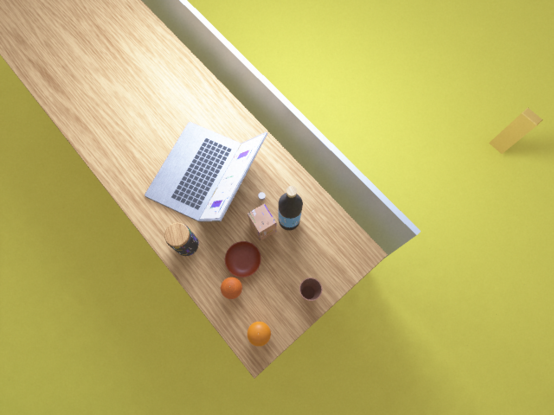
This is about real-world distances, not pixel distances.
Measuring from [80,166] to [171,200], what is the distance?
1057 mm

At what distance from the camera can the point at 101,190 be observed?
6.987 ft

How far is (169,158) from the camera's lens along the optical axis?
146.2cm

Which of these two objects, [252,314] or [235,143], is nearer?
[252,314]

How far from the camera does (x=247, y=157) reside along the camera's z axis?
51.81 inches

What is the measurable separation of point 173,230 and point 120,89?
70.3 cm

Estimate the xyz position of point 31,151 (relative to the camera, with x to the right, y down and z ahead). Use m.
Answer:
(-1.371, -0.312, 2.203)

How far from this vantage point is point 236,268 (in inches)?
52.83

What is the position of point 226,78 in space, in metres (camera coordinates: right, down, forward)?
(-0.219, -0.559, 1.703)

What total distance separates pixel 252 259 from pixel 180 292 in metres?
0.766

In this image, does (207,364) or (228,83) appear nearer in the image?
(228,83)

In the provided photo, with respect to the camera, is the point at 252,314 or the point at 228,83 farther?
the point at 228,83

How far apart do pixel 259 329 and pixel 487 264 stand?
1368 mm

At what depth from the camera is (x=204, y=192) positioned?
4.656 feet

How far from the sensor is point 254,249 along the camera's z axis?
1349mm

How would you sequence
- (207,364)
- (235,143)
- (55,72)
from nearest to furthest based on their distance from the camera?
(235,143), (55,72), (207,364)

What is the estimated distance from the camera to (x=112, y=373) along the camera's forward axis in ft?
6.067

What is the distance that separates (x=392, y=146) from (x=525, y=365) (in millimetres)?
1250

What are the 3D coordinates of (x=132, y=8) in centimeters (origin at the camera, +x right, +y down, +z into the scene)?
(-62.2, -85.7, 169.3)

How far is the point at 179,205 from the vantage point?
140.6cm

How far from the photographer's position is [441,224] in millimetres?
2062

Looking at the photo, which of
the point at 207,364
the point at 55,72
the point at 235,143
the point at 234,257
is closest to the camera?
the point at 234,257

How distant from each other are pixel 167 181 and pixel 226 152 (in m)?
0.239
